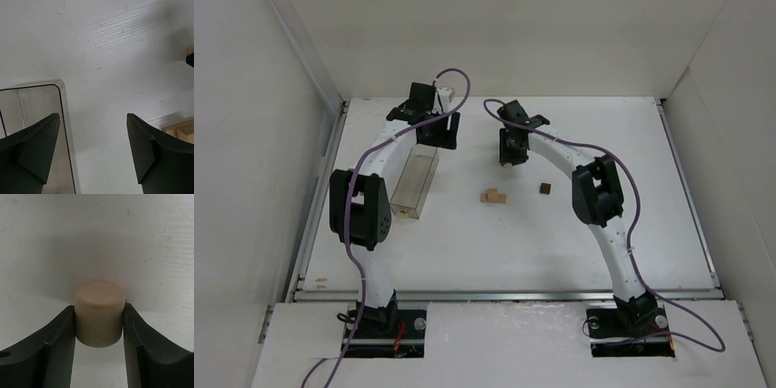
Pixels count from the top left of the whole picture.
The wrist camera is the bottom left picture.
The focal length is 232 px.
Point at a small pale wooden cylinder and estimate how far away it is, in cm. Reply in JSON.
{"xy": [99, 312], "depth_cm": 12.6}
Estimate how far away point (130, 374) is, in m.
0.102
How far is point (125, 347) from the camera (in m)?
0.124
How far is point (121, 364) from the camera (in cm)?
17.5
